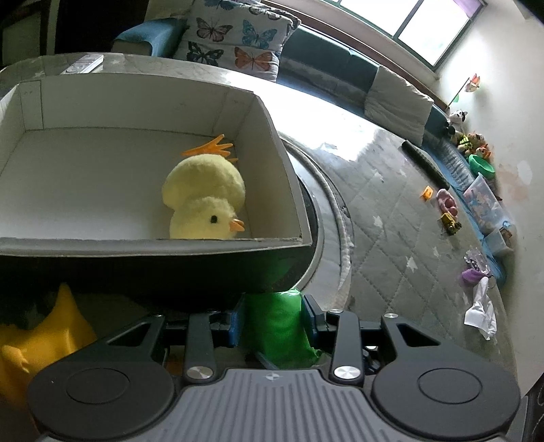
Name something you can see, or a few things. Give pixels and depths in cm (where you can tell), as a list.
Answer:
- open cardboard box (153, 246): 10.7 cm
- yellow plush chick (203, 201): 15.5 cm
- yellow toy (40, 340)

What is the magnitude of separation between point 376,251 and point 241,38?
139.6 cm

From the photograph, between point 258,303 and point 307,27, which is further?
point 307,27

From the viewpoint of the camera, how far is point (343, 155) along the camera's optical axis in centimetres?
37.1

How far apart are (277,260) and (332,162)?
0.244m

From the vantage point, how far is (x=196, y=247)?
11.6 cm

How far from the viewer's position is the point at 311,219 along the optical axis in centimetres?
26.8

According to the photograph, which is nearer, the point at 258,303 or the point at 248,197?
the point at 258,303

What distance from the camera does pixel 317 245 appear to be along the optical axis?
249 millimetres

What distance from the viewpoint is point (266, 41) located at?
110.1cm

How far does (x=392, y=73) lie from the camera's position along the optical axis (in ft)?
4.639

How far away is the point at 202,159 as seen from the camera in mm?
166

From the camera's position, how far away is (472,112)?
1592 mm

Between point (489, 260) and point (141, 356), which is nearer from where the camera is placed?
point (141, 356)

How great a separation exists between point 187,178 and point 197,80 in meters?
0.120

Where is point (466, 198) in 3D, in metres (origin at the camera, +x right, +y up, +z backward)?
(1.443, 0.314, -1.499)

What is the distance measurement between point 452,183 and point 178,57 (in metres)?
2.045

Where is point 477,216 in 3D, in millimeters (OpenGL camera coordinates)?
(1474, 173, -1406)
